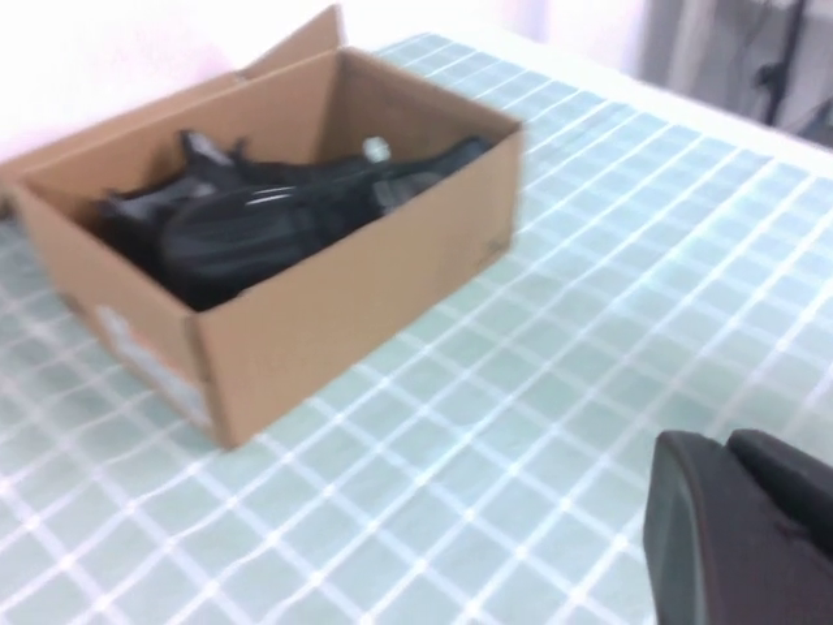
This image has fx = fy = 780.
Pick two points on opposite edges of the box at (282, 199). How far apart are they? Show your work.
True span ≈ 33.0 cm
Edges: (95, 332), (440, 89)
Apparent span = √((440 - 95)² + (332 - 89)²) = 422 px
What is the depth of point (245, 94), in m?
0.67
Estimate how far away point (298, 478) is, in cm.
50.1
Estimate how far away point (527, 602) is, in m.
0.44
